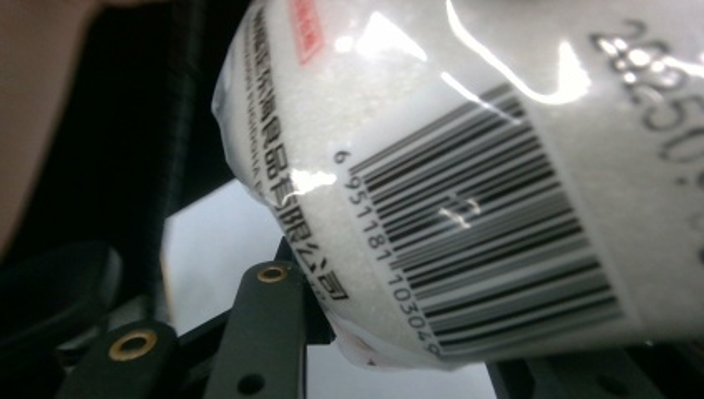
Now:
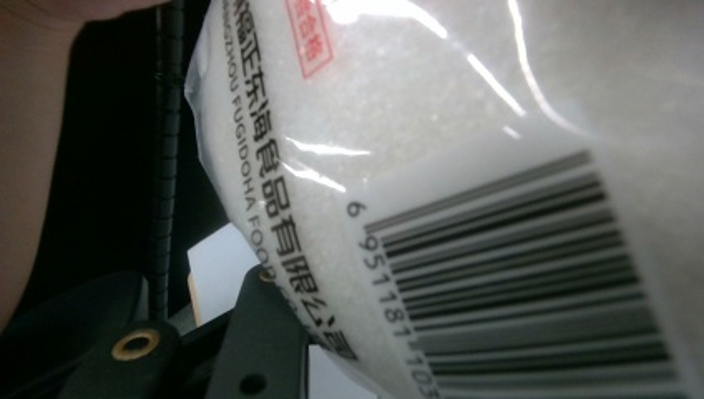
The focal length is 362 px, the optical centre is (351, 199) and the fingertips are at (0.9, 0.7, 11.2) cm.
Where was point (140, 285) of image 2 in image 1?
[110, 256]
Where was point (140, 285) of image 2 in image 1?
[110, 256]
